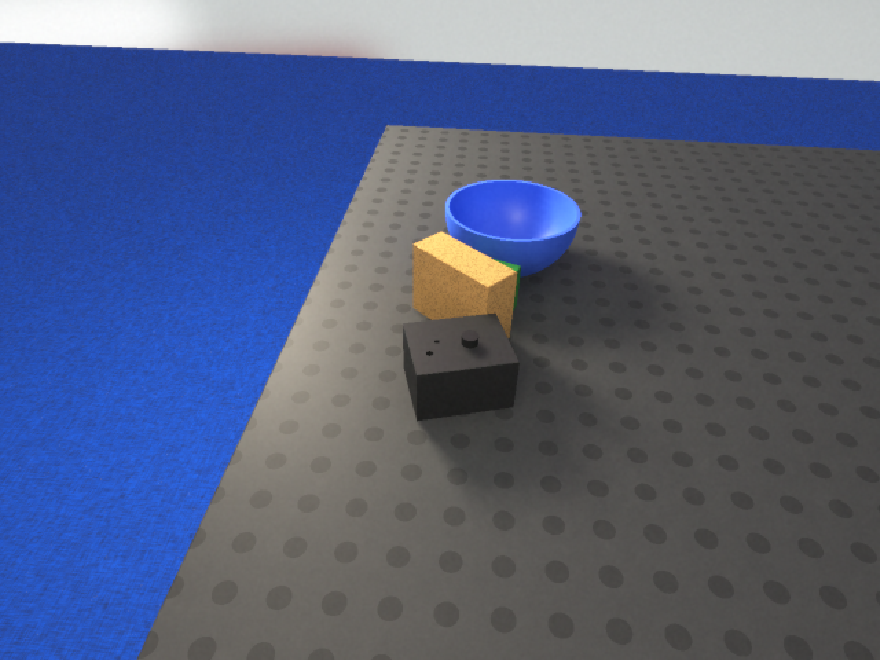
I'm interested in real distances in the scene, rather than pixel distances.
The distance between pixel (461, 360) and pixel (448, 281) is 10.9 cm.
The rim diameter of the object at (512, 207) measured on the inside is 14.6 cm.
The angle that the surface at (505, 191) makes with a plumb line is 7°.
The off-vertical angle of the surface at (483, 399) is 0°.
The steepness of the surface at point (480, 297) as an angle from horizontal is 90°.
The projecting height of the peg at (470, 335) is 0.8 cm.
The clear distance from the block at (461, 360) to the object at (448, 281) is 0.4 cm.
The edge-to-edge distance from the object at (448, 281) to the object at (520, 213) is 3.4 cm.
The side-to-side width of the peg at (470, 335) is 1.5 cm.
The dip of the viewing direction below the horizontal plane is 38°.
